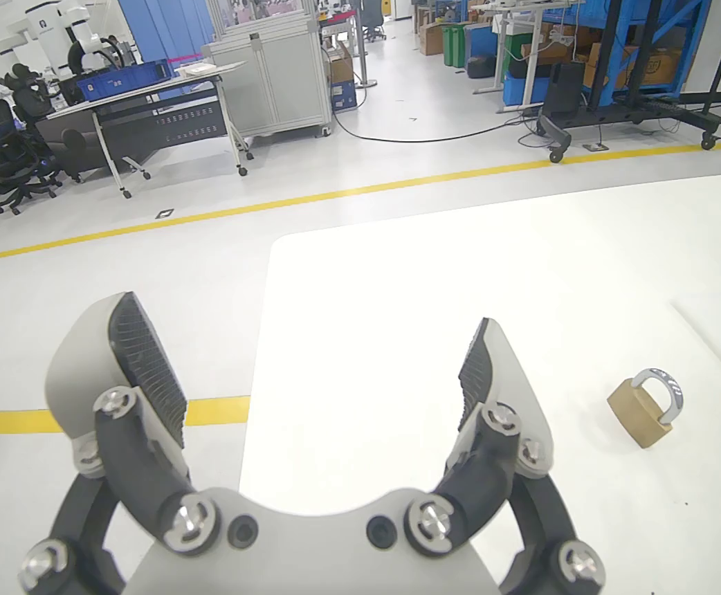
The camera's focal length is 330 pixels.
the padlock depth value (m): 0.27
